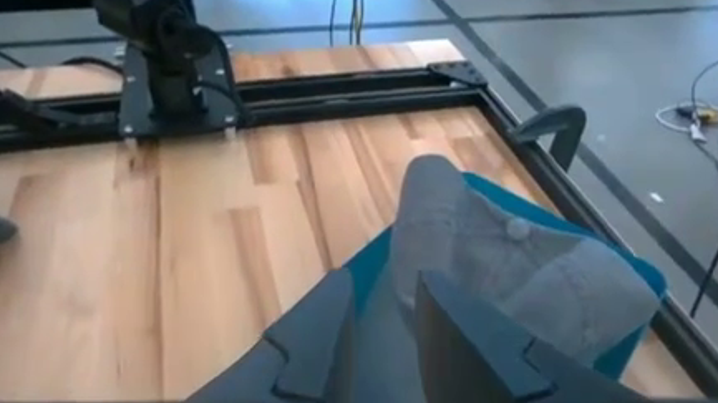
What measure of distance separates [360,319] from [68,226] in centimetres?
28.8

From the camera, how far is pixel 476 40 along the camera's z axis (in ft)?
9.294

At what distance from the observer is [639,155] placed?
2167 millimetres

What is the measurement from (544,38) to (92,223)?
284.9cm

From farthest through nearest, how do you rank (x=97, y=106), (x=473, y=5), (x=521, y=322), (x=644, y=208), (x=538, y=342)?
1. (x=473, y=5)
2. (x=644, y=208)
3. (x=97, y=106)
4. (x=521, y=322)
5. (x=538, y=342)

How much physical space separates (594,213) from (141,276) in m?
0.421

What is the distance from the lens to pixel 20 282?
43.3cm

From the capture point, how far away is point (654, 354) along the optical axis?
43.4 cm

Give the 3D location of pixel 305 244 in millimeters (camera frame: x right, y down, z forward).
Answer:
(-49, 39, 492)

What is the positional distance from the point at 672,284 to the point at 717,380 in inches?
56.59

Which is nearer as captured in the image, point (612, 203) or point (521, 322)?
point (521, 322)

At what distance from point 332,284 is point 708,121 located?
275.2 cm

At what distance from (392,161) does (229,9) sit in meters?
2.629

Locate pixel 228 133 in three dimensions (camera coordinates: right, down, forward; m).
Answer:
(-0.148, -0.077, 0.602)

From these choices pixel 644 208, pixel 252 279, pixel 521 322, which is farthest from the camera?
pixel 644 208

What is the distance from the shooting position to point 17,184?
52.0cm

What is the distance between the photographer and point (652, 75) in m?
2.668

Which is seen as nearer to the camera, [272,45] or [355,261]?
[355,261]

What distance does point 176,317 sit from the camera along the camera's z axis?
16.58 inches

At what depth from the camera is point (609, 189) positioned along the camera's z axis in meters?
1.986

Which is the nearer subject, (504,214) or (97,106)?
(504,214)

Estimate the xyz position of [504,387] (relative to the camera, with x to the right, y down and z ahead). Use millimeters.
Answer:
(18, 23, 68)

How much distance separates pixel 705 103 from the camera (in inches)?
98.73
